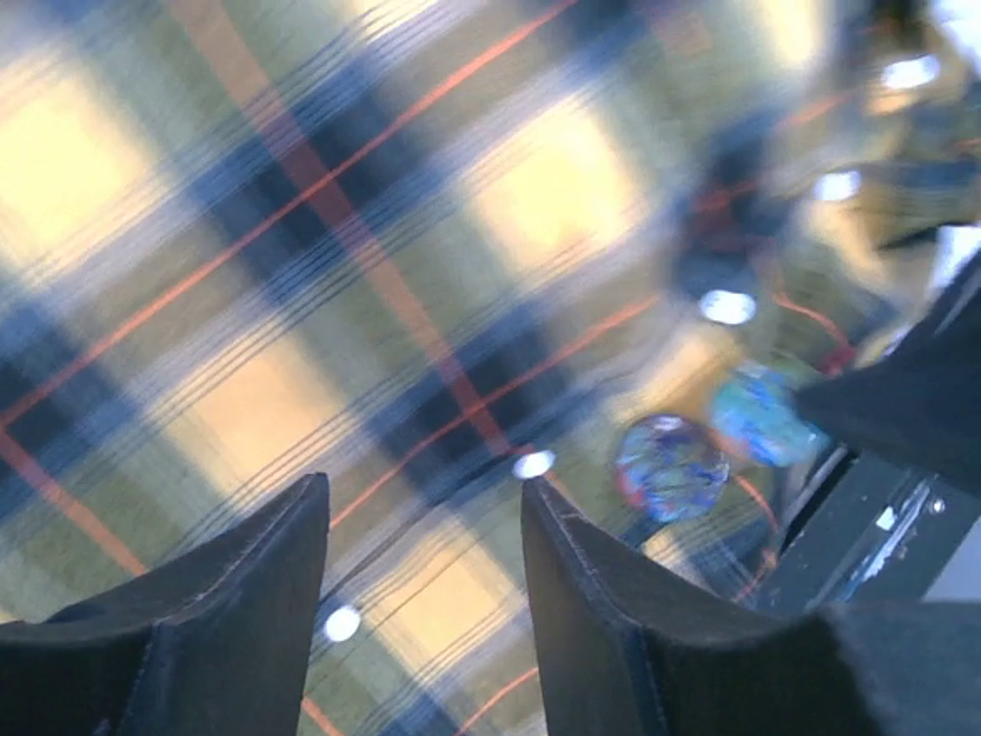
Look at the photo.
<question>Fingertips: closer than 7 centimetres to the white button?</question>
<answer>no</answer>
